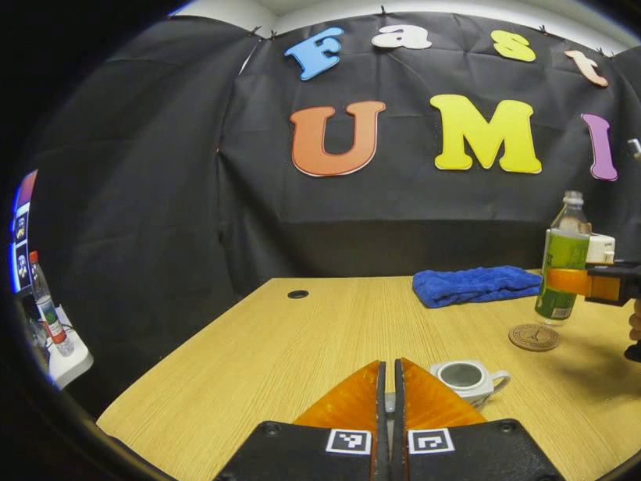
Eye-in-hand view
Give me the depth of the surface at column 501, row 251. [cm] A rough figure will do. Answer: about 55 centimetres
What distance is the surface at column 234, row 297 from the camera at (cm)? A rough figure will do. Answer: about 82 centimetres
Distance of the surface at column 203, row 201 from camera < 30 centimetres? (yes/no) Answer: no
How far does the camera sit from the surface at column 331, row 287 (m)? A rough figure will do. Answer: about 0.62 metres
